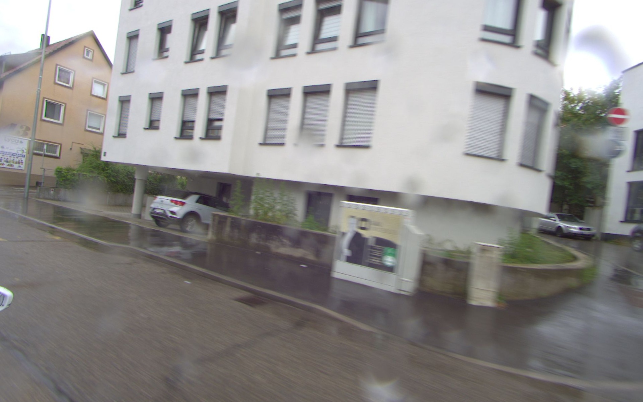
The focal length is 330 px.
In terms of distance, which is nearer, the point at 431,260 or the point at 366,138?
the point at 431,260

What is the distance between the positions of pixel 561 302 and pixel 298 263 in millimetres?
5367

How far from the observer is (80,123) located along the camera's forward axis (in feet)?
88.2

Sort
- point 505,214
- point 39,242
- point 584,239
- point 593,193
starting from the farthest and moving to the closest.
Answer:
point 593,193 → point 584,239 → point 505,214 → point 39,242

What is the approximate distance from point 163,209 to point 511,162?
1107cm

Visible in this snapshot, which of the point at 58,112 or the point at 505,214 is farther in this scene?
the point at 58,112

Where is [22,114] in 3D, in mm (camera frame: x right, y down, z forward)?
(-21634, -6662, 23811)

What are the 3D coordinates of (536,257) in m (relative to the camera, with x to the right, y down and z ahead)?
(4.58, 0.98, 7.08)

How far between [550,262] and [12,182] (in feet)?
105

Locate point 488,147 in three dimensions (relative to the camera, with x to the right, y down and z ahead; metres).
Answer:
(4.28, -1.56, 8.54)

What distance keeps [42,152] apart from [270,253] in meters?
26.4

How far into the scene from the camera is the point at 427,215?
896cm

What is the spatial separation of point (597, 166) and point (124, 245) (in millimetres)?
26019

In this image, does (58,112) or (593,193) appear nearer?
(593,193)

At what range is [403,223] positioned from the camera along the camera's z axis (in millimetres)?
6281

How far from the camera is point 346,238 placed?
6.87 metres

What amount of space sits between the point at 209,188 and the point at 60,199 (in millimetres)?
8771

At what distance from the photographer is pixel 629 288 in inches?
280

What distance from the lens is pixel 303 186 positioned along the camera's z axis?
1087cm

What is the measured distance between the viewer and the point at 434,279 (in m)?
6.49

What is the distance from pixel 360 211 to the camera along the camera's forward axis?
6768mm

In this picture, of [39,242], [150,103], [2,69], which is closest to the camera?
[39,242]

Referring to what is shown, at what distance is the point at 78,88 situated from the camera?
1042 inches
